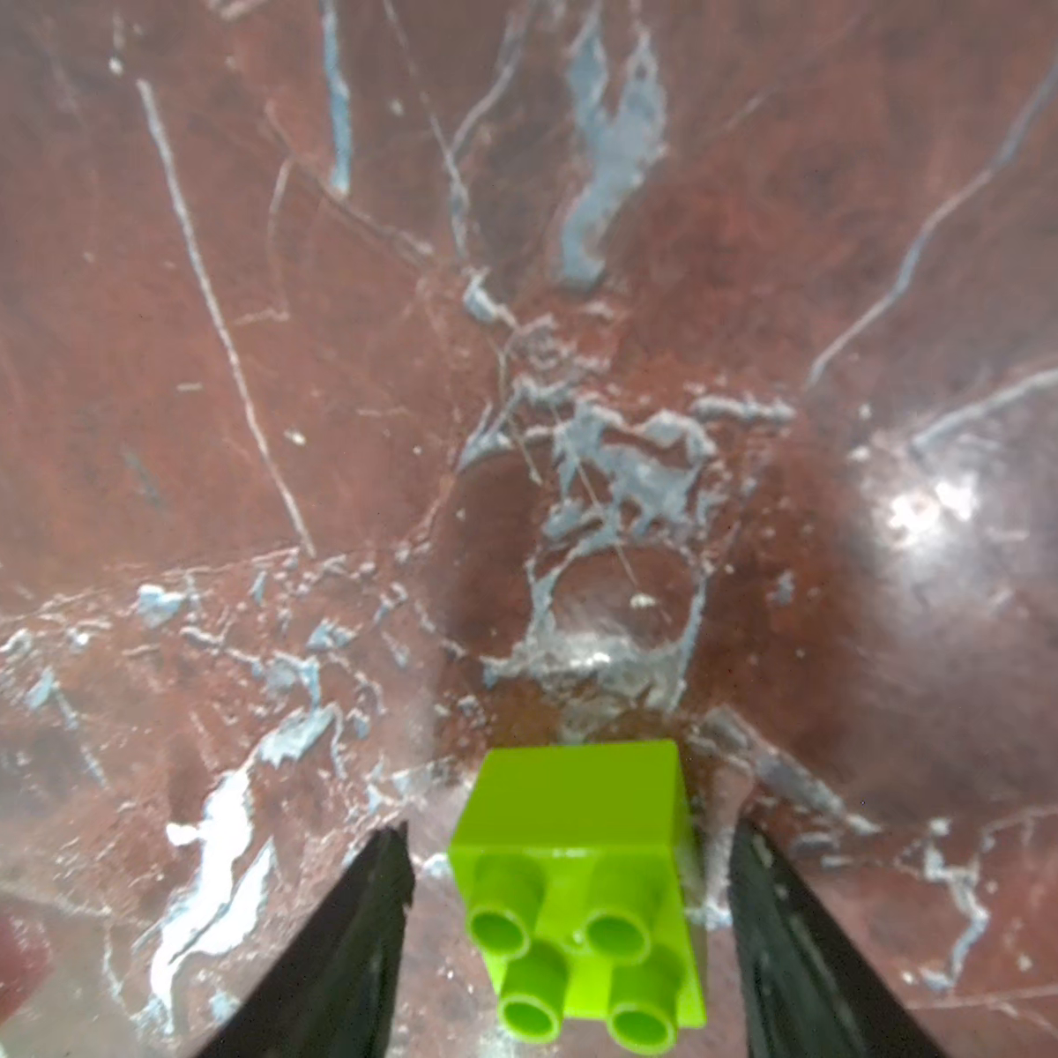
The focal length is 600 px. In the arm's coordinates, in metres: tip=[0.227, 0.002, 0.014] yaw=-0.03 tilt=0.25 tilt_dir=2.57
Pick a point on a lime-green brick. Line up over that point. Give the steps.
Lime-green brick: pixel (575, 865)
Spot straight below the gripper: (567, 858)
Offset right in the picture ≈ 0.004 m
Offset up in the picture ≈ 0.012 m
Picture right, in the arm's axes = (cos(yaw), sin(yaw)) = (cos(-0.03), sin(-0.03)) = (1.000, -0.030)
Picture up, in the arm's axes = (-sin(yaw), cos(yaw)) = (0.030, 1.000)
Move = offset right * picture right + offset up * picture up = 0.004 * (1.000, -0.030) + 0.012 * (0.030, 1.000) = (0.004, 0.012) m
New position = tip + move = (0.227, 0.002) + (0.004, 0.012) = (0.231, 0.014) m
Distance to move = sqrt(0.004^2 + 0.012^2) = 0.013 m
Lined up already (within 0.02 m)? 0.013 < 0.02, so yes
